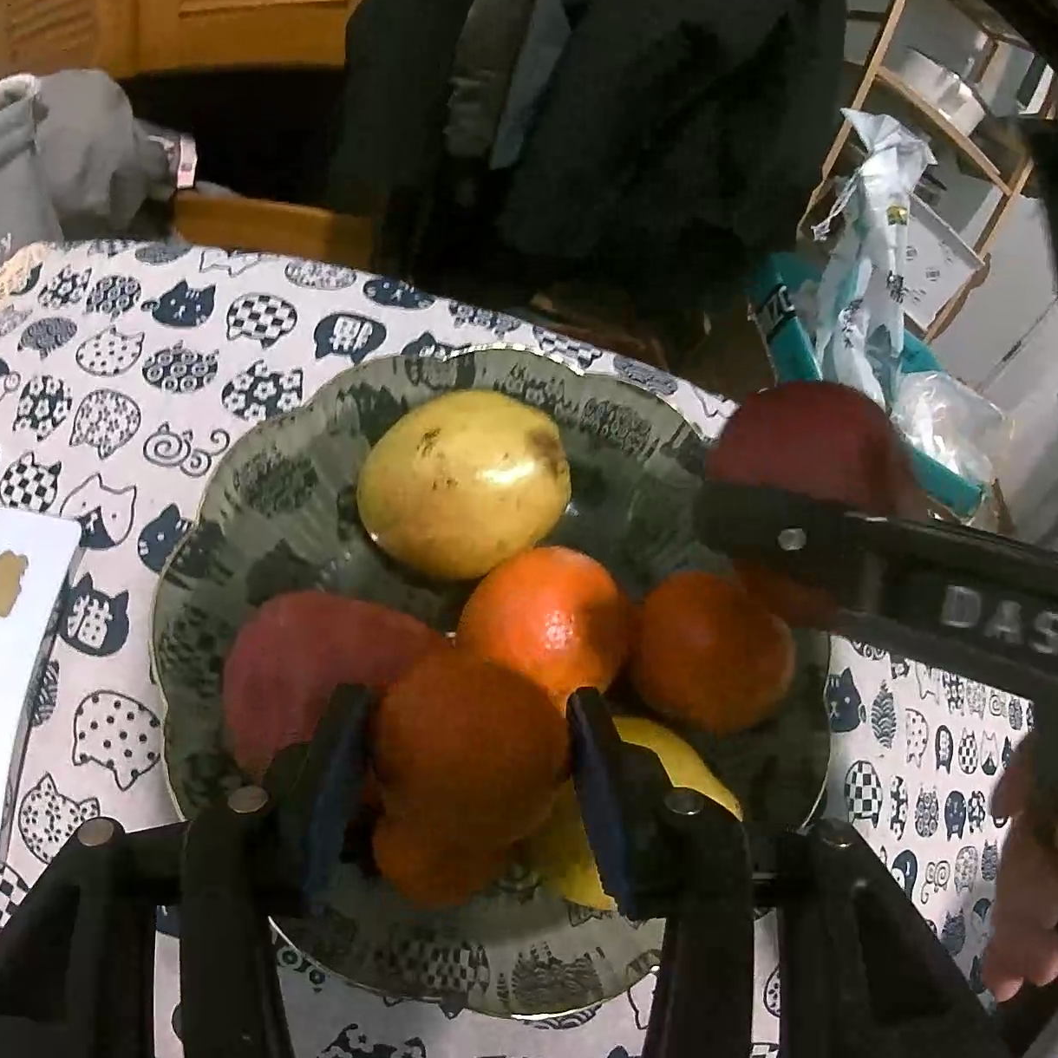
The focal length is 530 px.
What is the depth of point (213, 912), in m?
0.049
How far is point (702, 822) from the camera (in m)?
0.066
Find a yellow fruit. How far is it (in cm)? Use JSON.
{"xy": [682, 765], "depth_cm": 14.6}
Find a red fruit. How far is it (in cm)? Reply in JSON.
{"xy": [297, 670], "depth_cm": 13.3}
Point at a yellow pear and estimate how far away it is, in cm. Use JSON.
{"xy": [466, 480], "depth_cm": 17.2}
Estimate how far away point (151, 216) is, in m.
0.531
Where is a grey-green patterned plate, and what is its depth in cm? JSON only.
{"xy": [262, 497], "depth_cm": 21.1}
